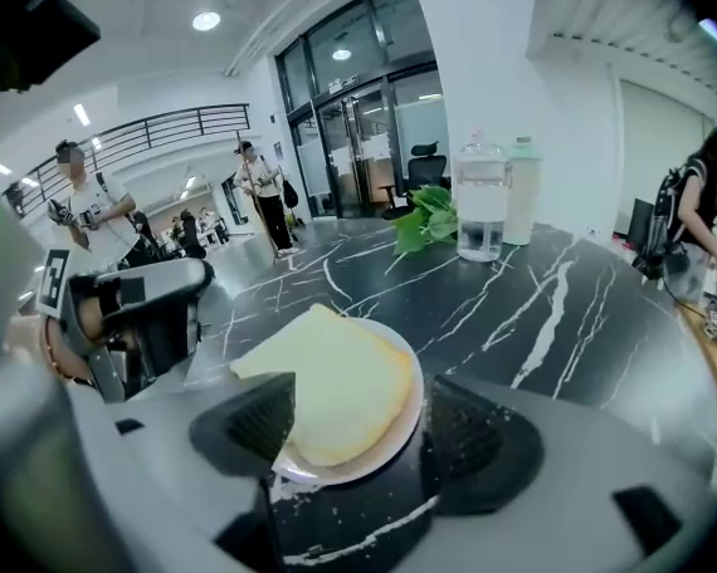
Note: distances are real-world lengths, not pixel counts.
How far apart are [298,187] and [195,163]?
2591 millimetres

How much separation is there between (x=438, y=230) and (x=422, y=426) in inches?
13.21

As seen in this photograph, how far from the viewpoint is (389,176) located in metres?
3.165

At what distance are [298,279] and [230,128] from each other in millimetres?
5574

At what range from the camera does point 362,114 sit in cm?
272.2

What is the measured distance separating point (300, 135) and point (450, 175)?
3.593 meters

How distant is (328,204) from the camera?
438.2cm

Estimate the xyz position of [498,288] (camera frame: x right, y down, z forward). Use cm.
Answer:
(18.6, 0.3, 22.2)

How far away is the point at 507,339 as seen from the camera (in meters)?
0.156

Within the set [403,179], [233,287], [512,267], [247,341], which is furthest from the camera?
[403,179]

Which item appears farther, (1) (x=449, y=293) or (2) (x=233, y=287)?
(2) (x=233, y=287)

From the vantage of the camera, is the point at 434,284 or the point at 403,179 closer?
the point at 434,284

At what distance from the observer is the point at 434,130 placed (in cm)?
231.1

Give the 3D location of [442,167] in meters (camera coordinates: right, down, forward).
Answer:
(0.878, -1.234, 1.704)

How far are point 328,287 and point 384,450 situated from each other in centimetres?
23.9

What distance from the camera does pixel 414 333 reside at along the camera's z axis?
0.628ft

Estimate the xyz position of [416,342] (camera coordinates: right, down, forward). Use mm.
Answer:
(58, 55, 181)

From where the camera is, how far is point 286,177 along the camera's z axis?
159.16 inches

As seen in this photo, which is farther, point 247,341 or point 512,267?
point 512,267

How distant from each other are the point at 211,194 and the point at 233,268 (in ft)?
12.440

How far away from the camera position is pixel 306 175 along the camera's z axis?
4219 mm

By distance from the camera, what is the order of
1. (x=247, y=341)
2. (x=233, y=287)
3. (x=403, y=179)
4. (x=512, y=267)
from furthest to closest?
1. (x=403, y=179)
2. (x=233, y=287)
3. (x=512, y=267)
4. (x=247, y=341)

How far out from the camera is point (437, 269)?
0.292 meters
